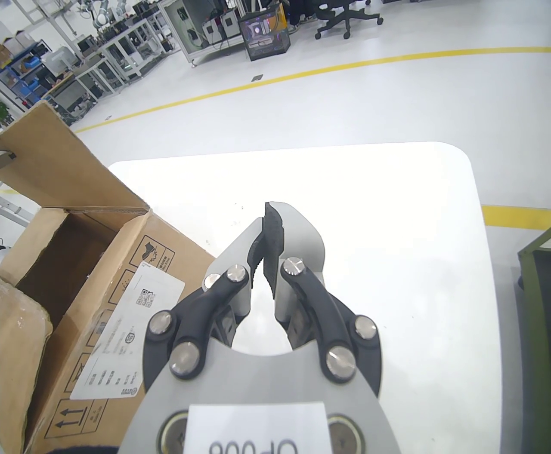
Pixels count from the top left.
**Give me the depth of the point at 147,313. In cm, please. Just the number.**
21.0

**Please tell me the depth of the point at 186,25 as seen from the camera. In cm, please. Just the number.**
272.2

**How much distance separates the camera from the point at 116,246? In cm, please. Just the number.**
20.4

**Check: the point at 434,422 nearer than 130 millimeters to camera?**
no

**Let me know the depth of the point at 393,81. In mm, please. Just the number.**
1395

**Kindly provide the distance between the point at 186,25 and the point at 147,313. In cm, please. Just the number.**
392.8

